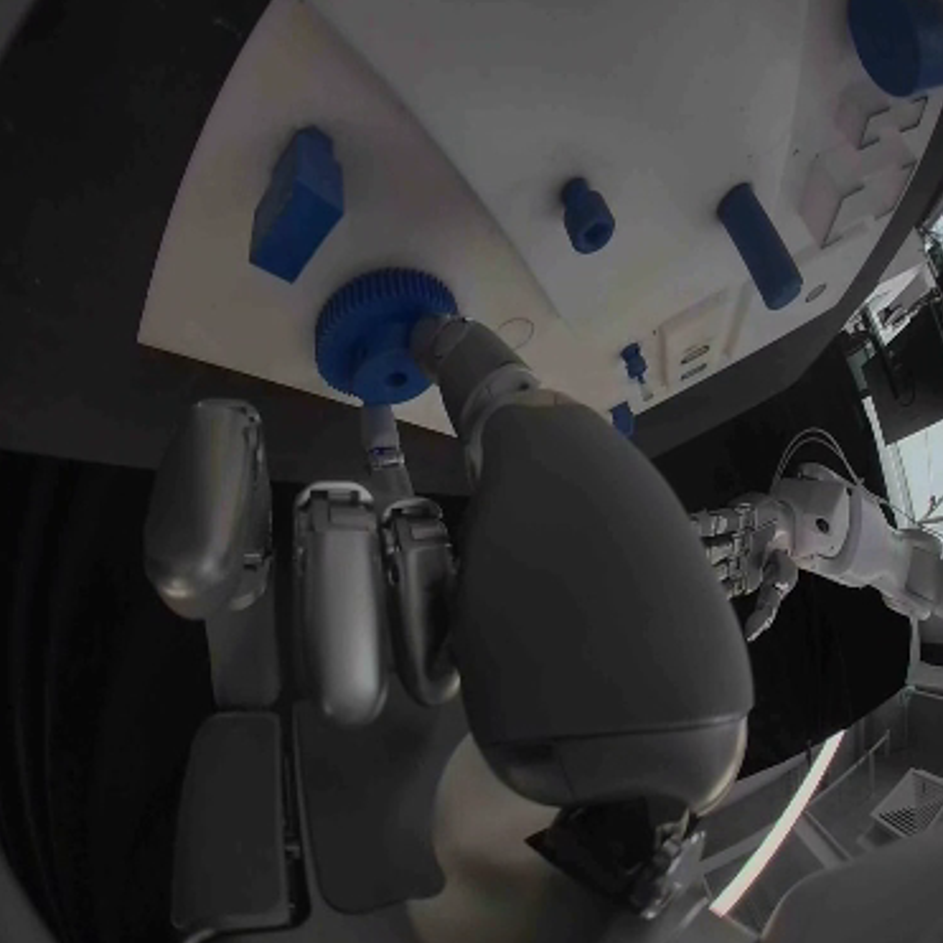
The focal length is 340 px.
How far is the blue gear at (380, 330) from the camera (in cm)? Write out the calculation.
Real span ≈ 4.7 cm
Edges: (357, 397), (403, 270)
Apparent span = √((403 - 357)² + (397 - 270)²) = 135 px
Distance = focal length × real span / apparent span = 340 × 4.7 / 135 = 11.8 cm
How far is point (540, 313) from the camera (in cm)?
16.0
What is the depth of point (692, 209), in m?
0.098
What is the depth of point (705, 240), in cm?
11.3
